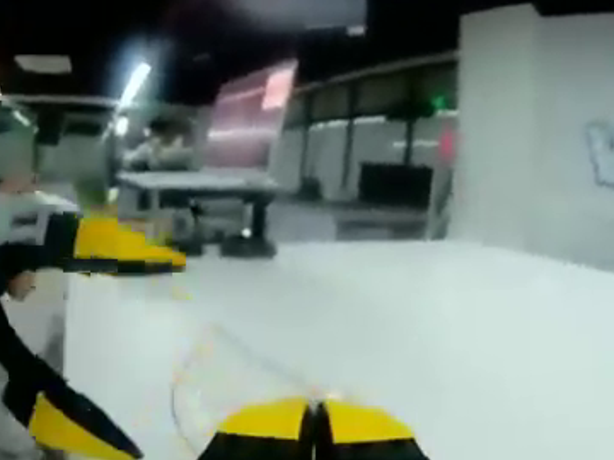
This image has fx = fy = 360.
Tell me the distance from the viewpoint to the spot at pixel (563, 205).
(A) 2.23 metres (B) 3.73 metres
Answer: (A) 2.23 metres
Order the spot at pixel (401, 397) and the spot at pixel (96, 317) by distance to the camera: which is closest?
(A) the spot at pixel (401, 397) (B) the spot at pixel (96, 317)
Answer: (A) the spot at pixel (401, 397)
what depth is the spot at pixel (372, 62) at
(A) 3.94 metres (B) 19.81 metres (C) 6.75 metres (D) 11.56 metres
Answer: (A) 3.94 metres
